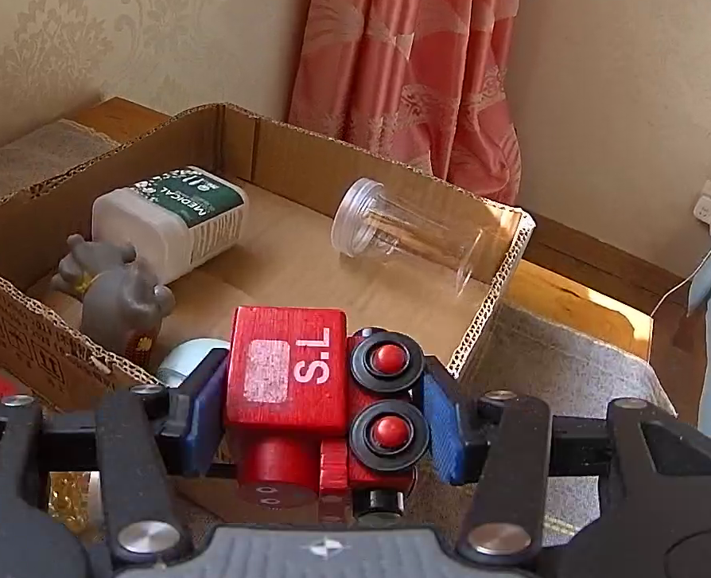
Please determine whether pixel (490, 96) is closer to the camera than pixel (564, 264).
(A) No
(B) Yes
-> B
How far into the scene is pixel (251, 29), counting from the camera?
(A) 2335 mm
(B) 774 mm
(C) 1344 mm
(D) 445 mm
-> B
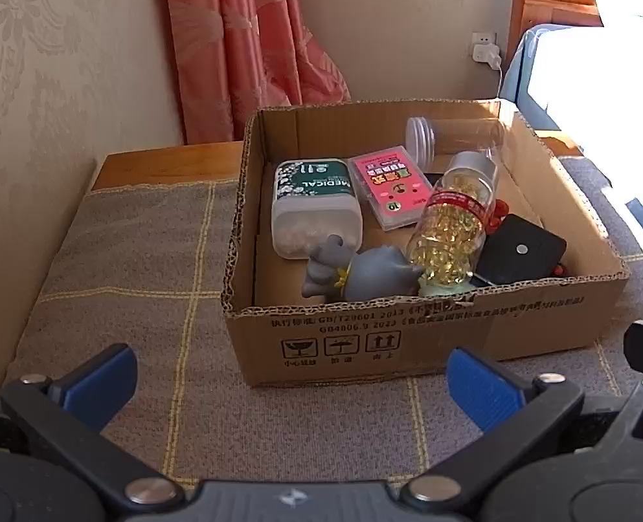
Please determine whether pixel (72, 284) is closer to the camera than pixel (111, 121).
(A) Yes
(B) No
-> A
How far into the scene is pixel (621, 383), counting from the camera?
(A) 194 mm
(B) 290 mm
-> B
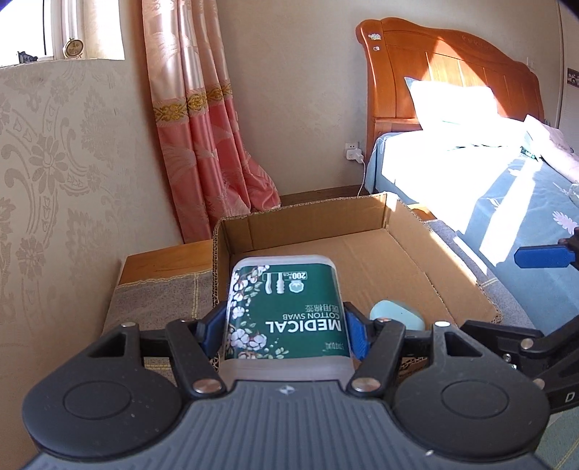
Please determine whether pixel (382, 152) is closer to the camera than pixel (482, 295).
(A) Yes
(B) No
-> B
How far into the scene is pixel (171, 41), counting from the camera?
(A) 936 mm
(B) 1745 mm
(C) 502 mm
(D) 3254 mm
-> C
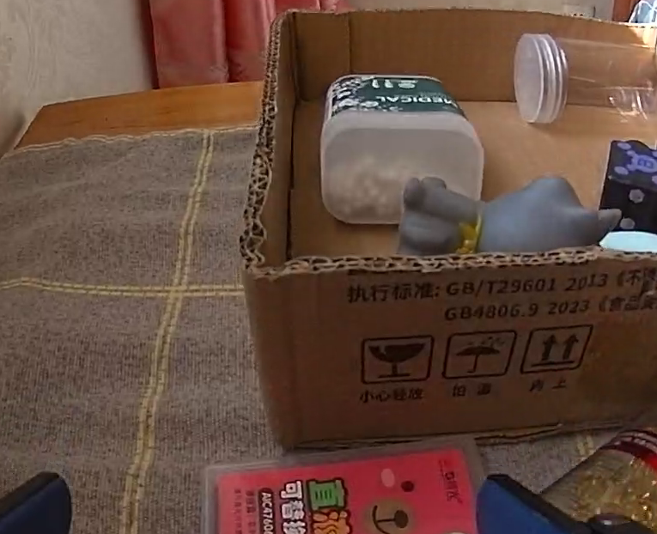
Please determine whether pixel (152, 385) is closer to the camera than pixel (287, 282).
(A) Yes
(B) No
-> B
How far into the scene is pixel (474, 342), counting from the camera?
(A) 379 mm
(B) 175 mm
(C) 37 mm
(D) 81 mm
-> B
